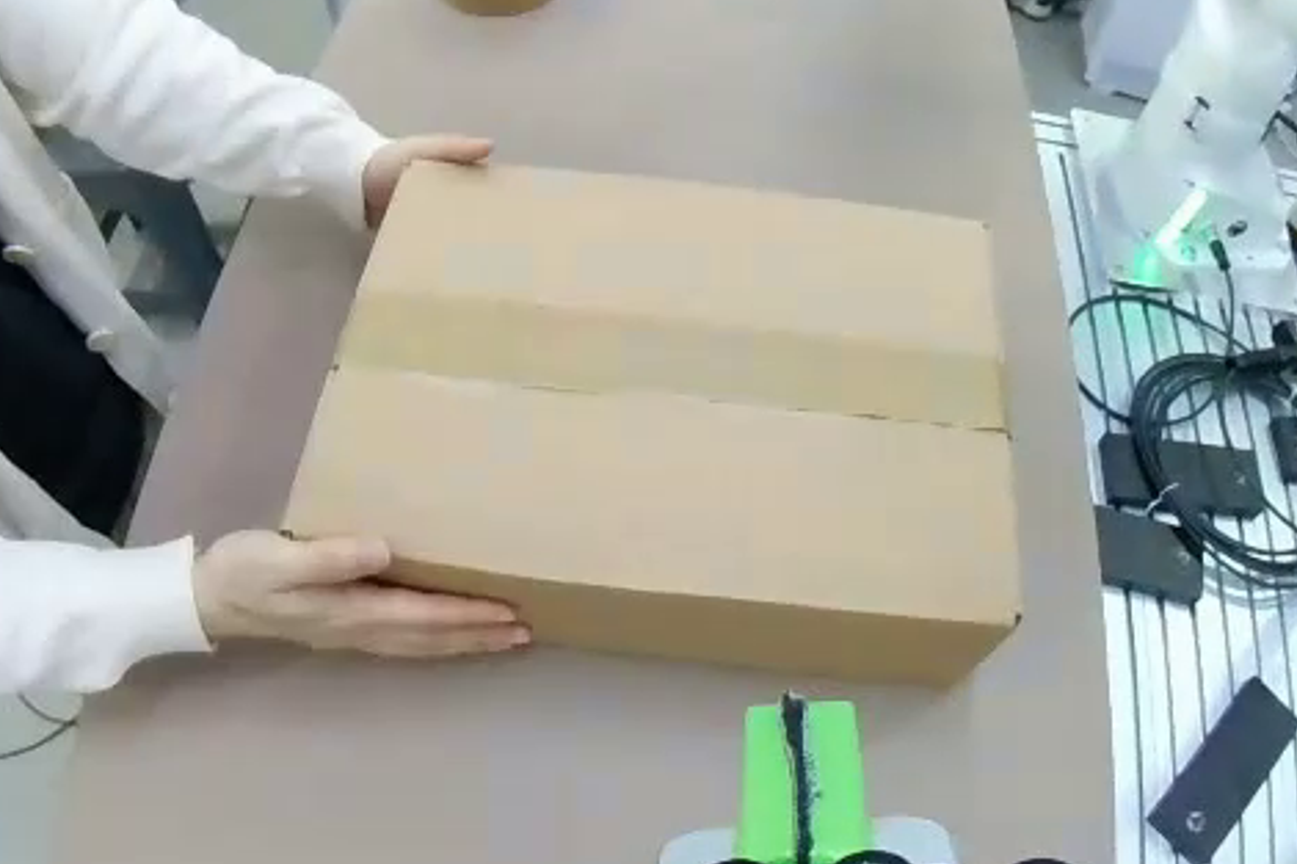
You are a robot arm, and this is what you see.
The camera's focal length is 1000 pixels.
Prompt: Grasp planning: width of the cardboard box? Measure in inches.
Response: 14

